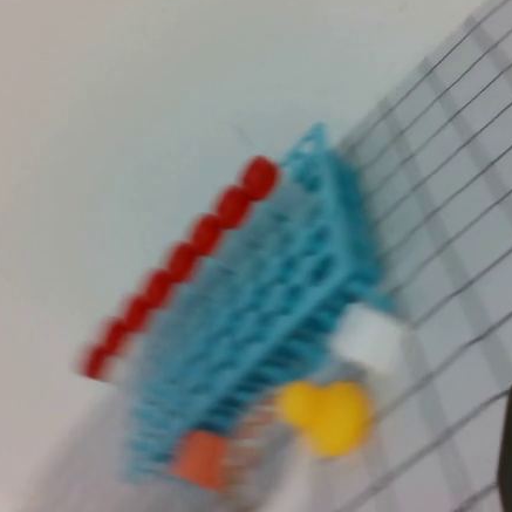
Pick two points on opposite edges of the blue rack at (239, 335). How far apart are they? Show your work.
Physical size ≈ 24.2 cm
Edge pixels: (131, 476), (358, 191)
Size in the image = √((358 − 131)² + (476 − 191)²) = 364 px
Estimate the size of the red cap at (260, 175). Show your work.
Physical size ≈ 2.3 cm
Edge pixels: (248, 195), (271, 160)
Size in the image = √((271 − 248)² + (195 − 160)²) = 42 px
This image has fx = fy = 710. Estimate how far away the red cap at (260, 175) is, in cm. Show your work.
Distance = focal length × physical size / size in the image = 710 × 2.3 / 42 = 38.9 cm
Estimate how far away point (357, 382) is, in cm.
38.0
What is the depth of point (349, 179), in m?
0.481
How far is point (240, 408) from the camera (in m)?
0.431
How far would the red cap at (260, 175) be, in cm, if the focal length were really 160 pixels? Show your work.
Distance = focal length × physical size / size in the image = 160 × 2.3 / 42 = 8.8 cm
